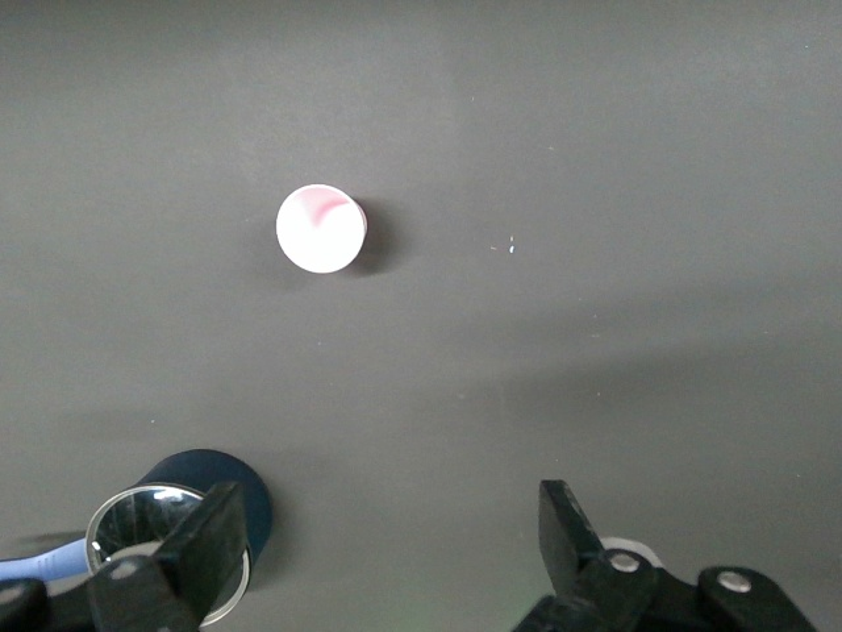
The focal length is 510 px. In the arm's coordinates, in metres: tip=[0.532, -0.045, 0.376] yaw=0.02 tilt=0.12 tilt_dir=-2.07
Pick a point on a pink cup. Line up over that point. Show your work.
Pink cup: at (322, 224)
Where the gripper would land: (437, 310)
Offset right in the image ≈ -0.115 m
Offset up in the image ≈ 0.091 m
Image right, in the arm's axes = (cos(yaw), sin(yaw)) = (cos(0.02), sin(0.02)) = (1.000, 0.020)
Image up, in the arm's axes = (-sin(yaw), cos(yaw)) = (-0.020, 1.000)
Move = offset right · image right + offset up · image up = -0.115 · (1.000, 0.020) + 0.091 · (-0.020, 1.000) = (-0.117, 0.089) m
Goal = tip + move = (0.532, -0.045) + (-0.117, 0.089) = (0.415, 0.044) m
Distance to move = √((-0.117)² + 0.089²) = 0.147 m
Lined up to begin with (within 0.02 m)? 0.147 ≥ 0.02, so no
